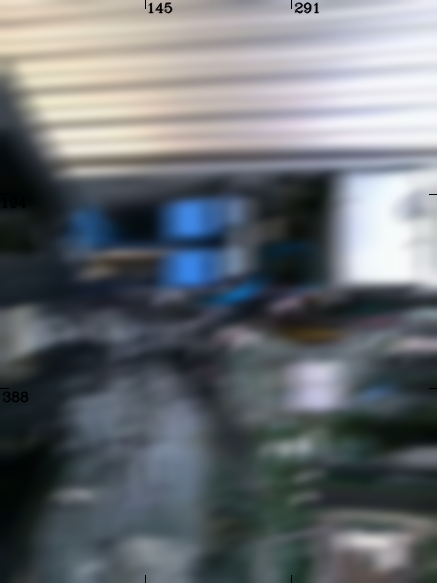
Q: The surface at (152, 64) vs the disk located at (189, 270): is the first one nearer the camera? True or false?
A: False.
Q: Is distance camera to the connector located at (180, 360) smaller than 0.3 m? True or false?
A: True.
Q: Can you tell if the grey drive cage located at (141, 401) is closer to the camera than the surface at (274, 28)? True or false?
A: True.
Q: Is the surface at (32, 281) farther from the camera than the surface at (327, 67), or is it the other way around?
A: The surface at (327, 67).
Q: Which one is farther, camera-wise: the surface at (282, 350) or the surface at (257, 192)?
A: The surface at (282, 350).
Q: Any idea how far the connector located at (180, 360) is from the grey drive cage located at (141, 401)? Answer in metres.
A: 0.183 m.
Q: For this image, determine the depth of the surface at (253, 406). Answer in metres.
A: 0.342 m.
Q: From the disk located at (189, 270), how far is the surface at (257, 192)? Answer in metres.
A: 0.070 m.
